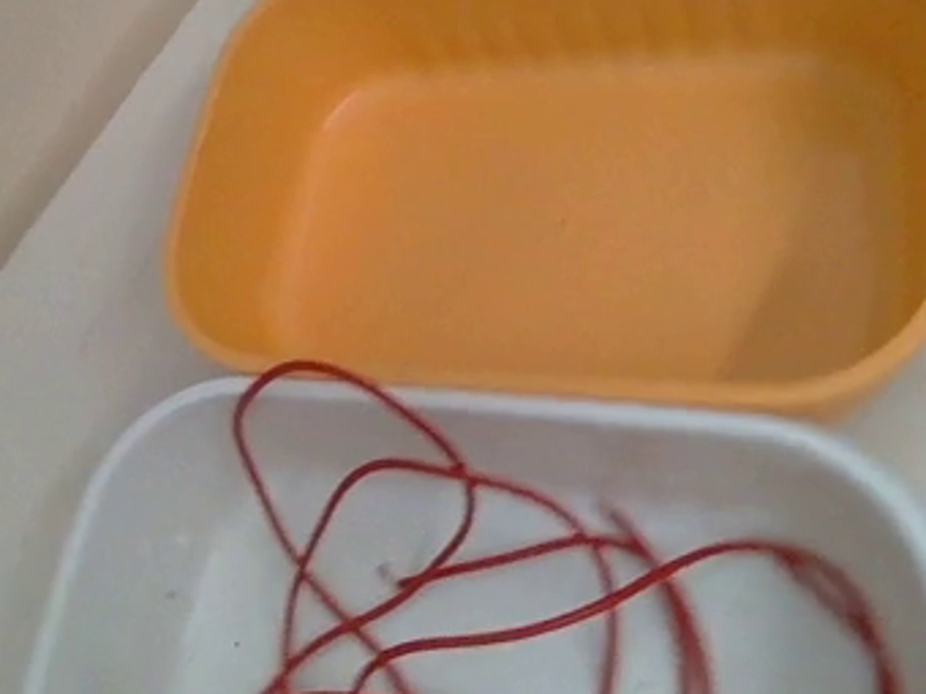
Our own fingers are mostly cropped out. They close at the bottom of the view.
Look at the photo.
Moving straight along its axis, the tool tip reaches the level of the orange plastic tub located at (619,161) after 29.6 centimetres.
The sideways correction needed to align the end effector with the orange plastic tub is 8.1 centimetres to the right.
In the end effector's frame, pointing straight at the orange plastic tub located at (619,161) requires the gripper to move down.
